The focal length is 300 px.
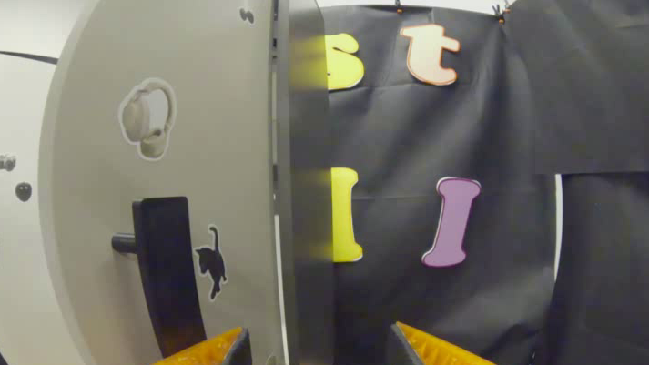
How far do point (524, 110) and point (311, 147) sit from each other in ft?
2.509

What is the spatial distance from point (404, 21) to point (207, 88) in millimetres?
942

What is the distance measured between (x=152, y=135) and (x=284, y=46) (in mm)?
237

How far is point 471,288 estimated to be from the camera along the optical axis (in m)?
0.748

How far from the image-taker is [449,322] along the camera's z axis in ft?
2.468

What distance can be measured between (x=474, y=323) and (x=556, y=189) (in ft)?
1.781

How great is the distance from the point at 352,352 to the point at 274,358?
2.209 feet

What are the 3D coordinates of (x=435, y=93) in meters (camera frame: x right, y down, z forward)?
(0.339, -0.319, 0.816)

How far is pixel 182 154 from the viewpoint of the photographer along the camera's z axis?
6.81 inches

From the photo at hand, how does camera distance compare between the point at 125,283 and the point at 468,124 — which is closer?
the point at 125,283

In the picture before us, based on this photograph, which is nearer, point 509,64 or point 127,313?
point 127,313

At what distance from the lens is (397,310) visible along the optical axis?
0.789 metres

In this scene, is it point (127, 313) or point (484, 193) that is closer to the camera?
point (127, 313)

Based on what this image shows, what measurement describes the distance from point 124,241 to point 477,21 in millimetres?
1184

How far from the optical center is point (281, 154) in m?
0.310

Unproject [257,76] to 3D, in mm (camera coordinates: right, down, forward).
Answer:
(-68, -126, 280)

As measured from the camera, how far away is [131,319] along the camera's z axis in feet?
0.360

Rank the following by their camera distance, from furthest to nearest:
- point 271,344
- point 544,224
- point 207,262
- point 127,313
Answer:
point 544,224, point 271,344, point 207,262, point 127,313

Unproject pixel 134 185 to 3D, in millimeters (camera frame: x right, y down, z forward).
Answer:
(-100, -1, 131)

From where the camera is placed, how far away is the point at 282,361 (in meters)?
0.292

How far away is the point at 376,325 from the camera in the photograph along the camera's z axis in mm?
794

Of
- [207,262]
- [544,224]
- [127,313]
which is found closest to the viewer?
[127,313]

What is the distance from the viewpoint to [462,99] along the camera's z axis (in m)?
0.798
